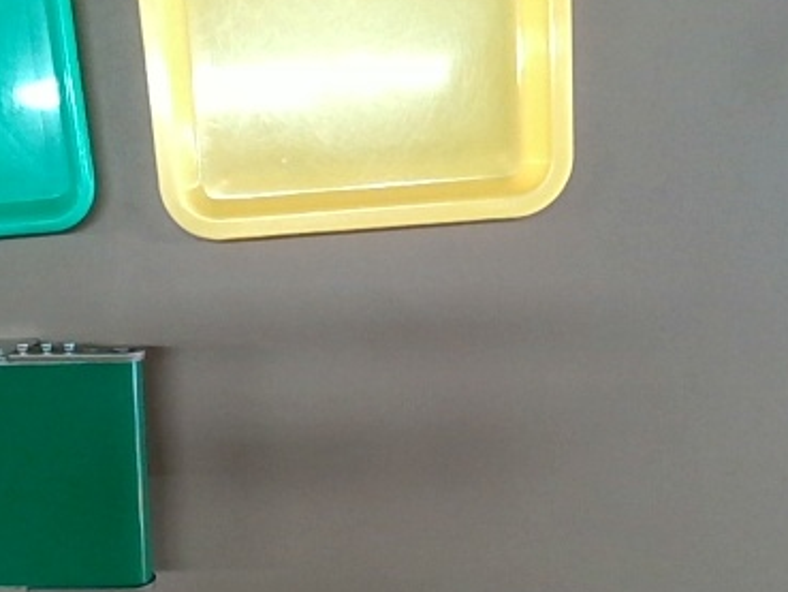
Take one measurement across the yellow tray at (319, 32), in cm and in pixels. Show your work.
Real span ≈ 26.6 cm
Edges: (143, 35), (568, 28)
Span in pixels = √((568 - 143)² + (35 - 28)²) = 425 px
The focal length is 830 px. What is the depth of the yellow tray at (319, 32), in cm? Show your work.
Depth = focal length × real span / span in pixels = 830 × 26.6 / 425 = 51.9 cm
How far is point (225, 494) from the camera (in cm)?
59.6
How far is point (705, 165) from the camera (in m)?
0.550
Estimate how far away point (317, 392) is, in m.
0.580
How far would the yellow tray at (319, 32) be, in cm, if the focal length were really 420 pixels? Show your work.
Depth = focal length × real span / span in pixels = 420 × 26.6 / 425 = 26.3 cm
